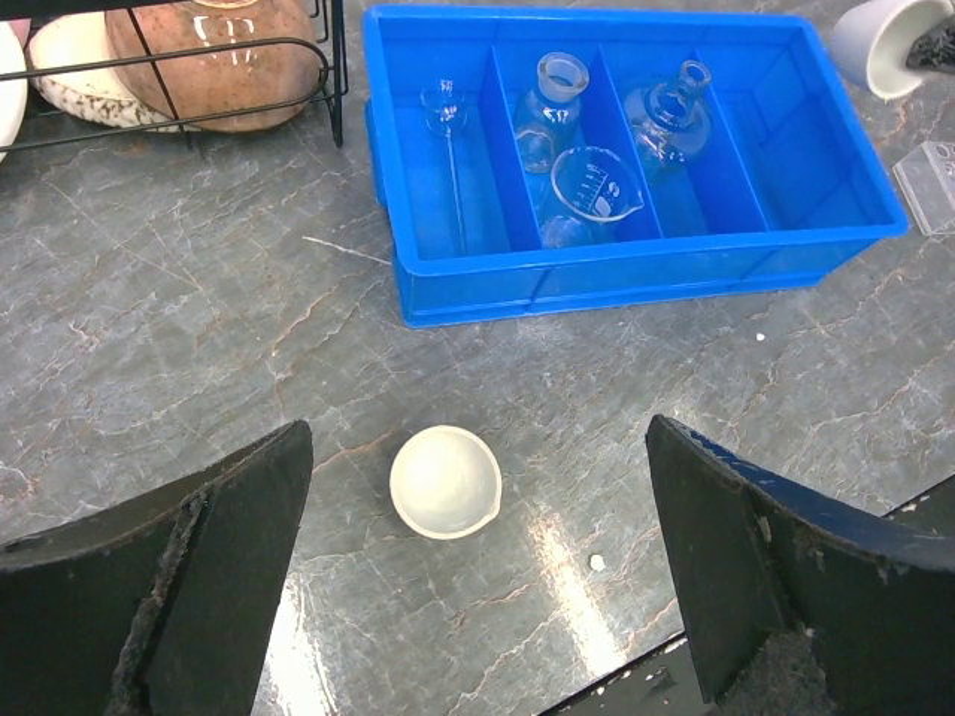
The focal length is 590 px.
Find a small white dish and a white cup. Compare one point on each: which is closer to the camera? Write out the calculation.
Small white dish: at (445, 473), depth ≈ 34.9 cm
White cup: at (873, 36), depth ≈ 26.8 cm
Comparison: 26.8 < 34.9
Closer to the camera: white cup
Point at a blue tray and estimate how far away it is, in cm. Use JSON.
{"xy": [787, 194], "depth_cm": 47.9}
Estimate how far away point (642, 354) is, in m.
0.42
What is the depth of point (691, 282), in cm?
40.9
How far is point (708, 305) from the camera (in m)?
0.44
